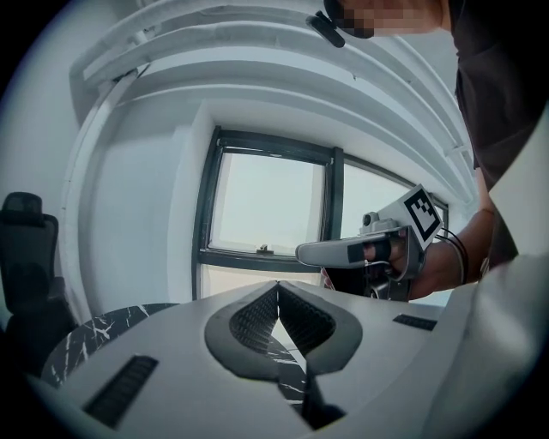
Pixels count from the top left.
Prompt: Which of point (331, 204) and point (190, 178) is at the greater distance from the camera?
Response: point (331, 204)

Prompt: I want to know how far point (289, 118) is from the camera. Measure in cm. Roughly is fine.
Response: about 65 centimeters

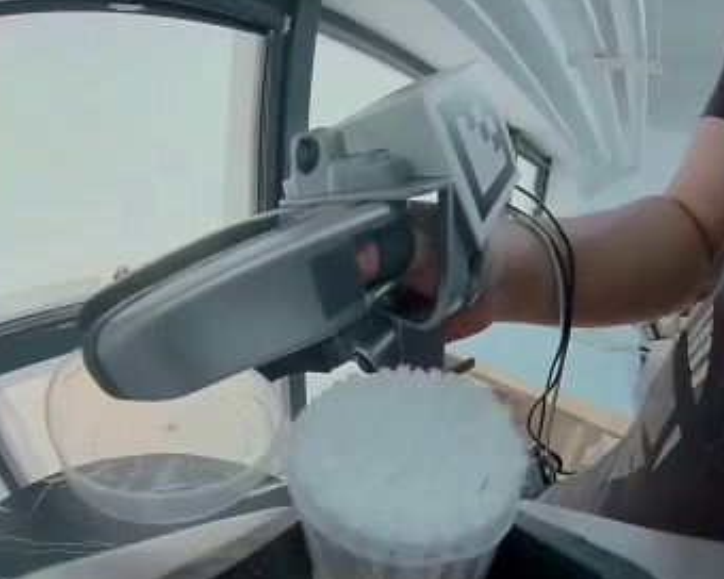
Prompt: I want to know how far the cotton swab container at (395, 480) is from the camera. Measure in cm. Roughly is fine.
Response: about 6 centimeters

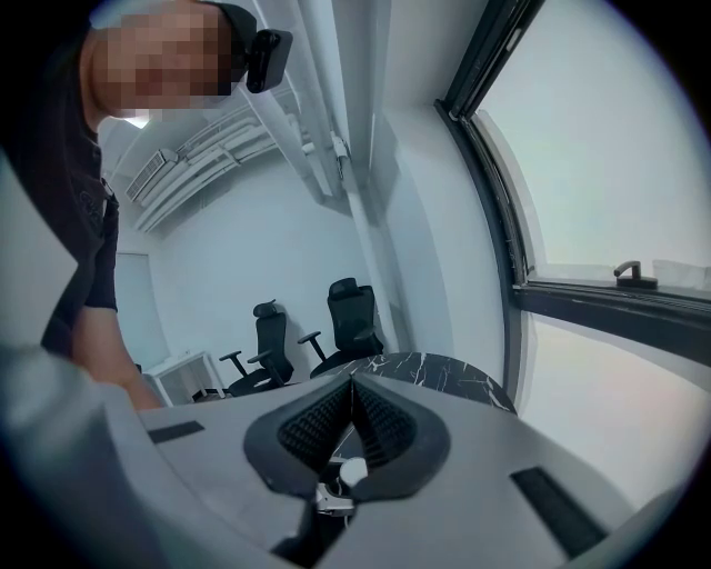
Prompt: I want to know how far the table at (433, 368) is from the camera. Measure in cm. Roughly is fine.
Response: about 56 centimeters

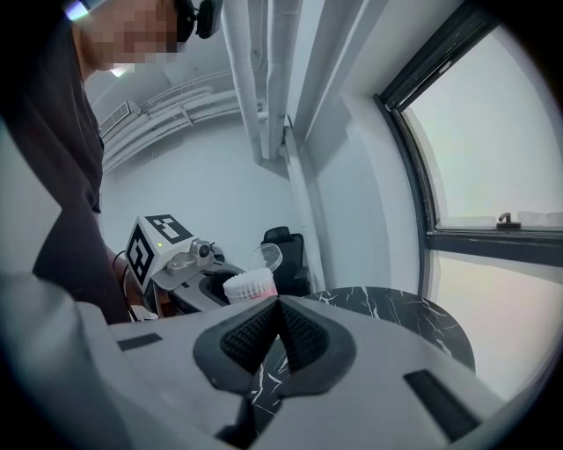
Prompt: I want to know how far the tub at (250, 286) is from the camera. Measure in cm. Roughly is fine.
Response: about 12 centimeters

